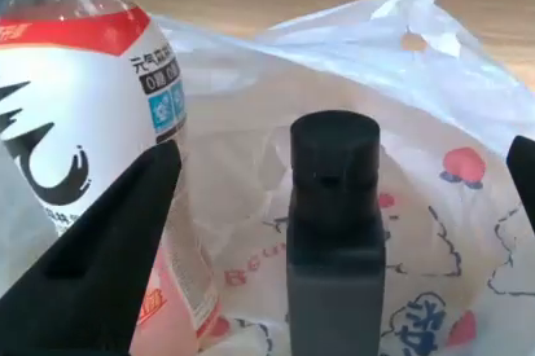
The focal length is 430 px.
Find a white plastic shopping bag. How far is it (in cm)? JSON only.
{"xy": [472, 105], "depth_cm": 22.6}
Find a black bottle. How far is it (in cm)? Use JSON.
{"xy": [334, 273], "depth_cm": 15.1}
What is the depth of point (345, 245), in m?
0.152
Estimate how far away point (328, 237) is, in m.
0.153
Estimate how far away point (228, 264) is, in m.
0.282
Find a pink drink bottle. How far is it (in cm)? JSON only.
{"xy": [84, 105], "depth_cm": 14.3}
